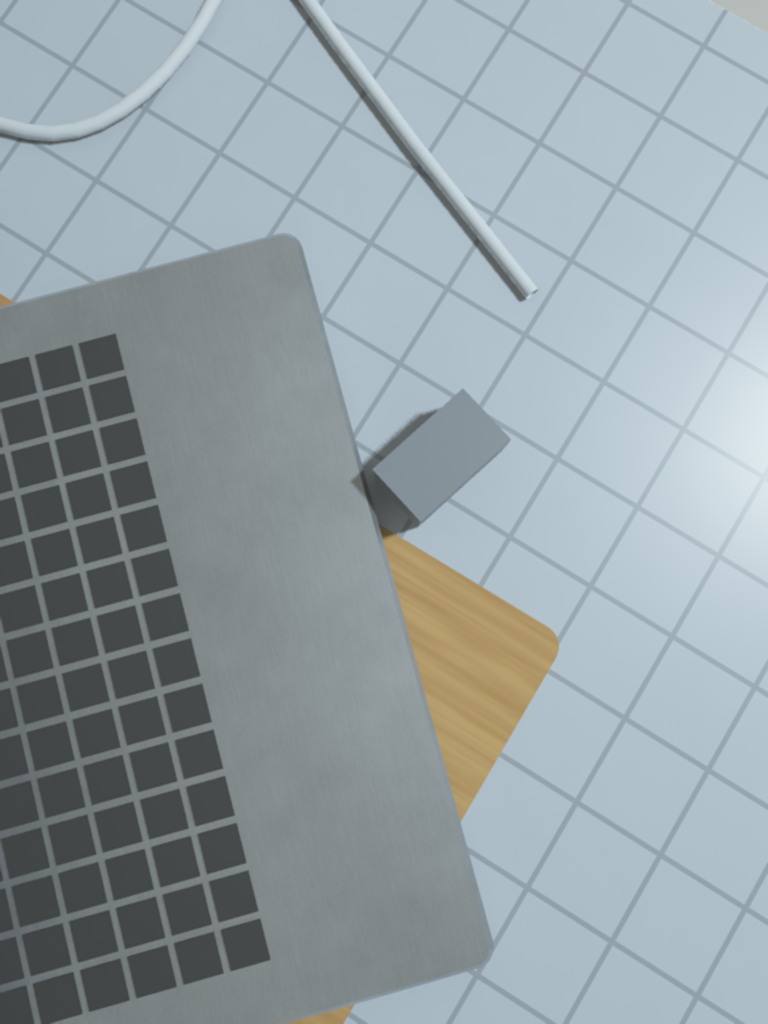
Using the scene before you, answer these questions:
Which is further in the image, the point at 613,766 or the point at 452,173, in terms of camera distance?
the point at 452,173

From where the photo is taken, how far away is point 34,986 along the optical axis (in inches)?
12.90

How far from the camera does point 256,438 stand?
35.2cm

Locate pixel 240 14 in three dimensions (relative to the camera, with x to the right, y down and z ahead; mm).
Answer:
(-66, -230, 386)

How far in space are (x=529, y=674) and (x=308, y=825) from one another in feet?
0.359

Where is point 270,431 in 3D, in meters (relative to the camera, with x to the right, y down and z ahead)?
(-0.048, -0.034, 0.352)

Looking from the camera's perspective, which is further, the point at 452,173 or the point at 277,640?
the point at 452,173

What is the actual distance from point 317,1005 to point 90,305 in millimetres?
301

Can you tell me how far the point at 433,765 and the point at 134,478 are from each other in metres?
0.171

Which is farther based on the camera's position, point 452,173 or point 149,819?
point 452,173

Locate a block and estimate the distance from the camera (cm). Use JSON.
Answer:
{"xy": [440, 457], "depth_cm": 33.7}

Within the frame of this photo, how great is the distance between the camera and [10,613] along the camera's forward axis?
343mm

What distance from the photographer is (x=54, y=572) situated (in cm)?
34.6

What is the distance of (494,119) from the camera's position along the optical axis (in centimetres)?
38.0

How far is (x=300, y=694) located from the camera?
34.1cm

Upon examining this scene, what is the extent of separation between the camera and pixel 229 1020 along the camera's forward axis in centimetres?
32.7

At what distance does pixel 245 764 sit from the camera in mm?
338

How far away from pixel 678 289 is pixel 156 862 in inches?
12.90
